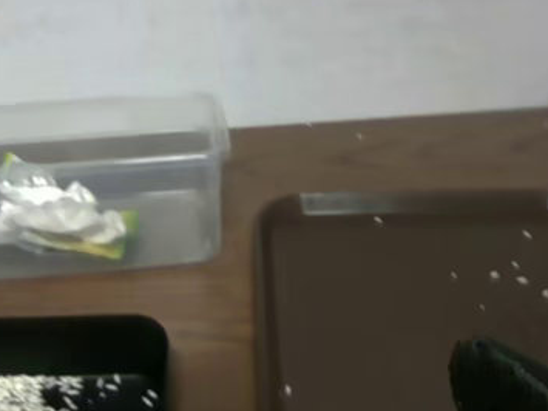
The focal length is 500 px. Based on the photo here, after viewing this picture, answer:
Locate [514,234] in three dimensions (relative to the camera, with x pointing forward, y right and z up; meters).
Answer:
(0.435, 0.195, -0.023)

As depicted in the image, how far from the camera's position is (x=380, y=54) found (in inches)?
24.20

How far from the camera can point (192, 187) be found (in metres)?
0.350

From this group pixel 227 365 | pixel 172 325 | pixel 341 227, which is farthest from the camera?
pixel 341 227

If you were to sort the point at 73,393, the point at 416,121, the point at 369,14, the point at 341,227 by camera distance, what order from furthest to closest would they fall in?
the point at 416,121
the point at 369,14
the point at 341,227
the point at 73,393

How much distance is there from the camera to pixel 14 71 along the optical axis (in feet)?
1.762

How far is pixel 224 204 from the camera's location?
0.471m

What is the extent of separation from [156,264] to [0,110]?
0.669 ft

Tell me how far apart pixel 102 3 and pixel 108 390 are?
0.411m

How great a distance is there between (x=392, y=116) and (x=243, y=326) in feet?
1.341

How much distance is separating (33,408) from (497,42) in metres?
0.628

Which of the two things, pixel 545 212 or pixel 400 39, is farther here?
pixel 400 39

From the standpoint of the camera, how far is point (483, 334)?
0.338 m

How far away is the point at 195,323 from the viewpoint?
342mm

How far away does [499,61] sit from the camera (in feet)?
2.127

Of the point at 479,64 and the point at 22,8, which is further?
the point at 479,64

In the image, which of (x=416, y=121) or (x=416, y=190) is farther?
(x=416, y=121)

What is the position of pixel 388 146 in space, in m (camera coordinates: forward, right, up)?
(0.579, 0.126, 0.067)

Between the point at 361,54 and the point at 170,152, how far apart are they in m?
0.282

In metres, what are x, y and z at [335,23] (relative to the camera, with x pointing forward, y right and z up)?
(0.583, 0.070, 0.210)

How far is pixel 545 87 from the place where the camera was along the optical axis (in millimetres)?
679

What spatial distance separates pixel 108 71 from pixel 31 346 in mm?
363

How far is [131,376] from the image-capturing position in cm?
30.0
